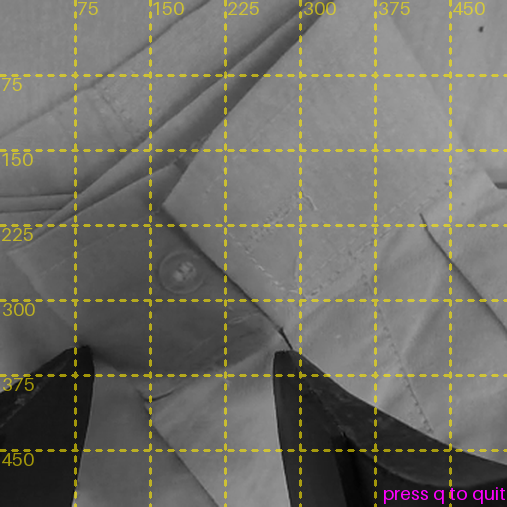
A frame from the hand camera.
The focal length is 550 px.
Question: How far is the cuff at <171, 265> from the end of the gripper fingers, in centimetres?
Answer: 2.6 centimeters

